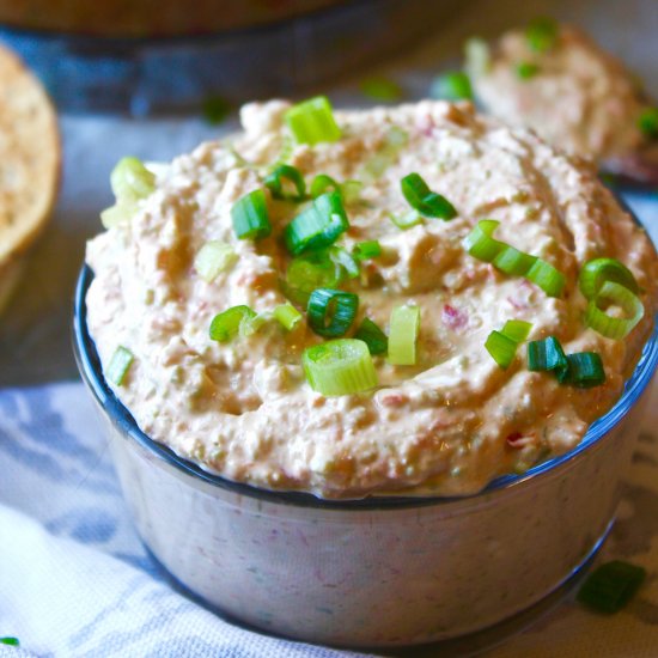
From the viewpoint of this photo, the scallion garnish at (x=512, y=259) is 288 mm away.
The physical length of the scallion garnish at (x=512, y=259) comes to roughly 19 mm.
